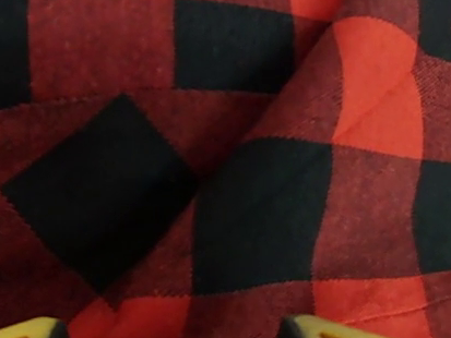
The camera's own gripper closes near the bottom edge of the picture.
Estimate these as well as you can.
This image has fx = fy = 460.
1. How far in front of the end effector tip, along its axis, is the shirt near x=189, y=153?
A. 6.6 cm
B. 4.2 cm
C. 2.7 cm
B
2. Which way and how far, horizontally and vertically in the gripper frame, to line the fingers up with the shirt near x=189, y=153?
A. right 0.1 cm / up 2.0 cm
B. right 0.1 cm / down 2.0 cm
A
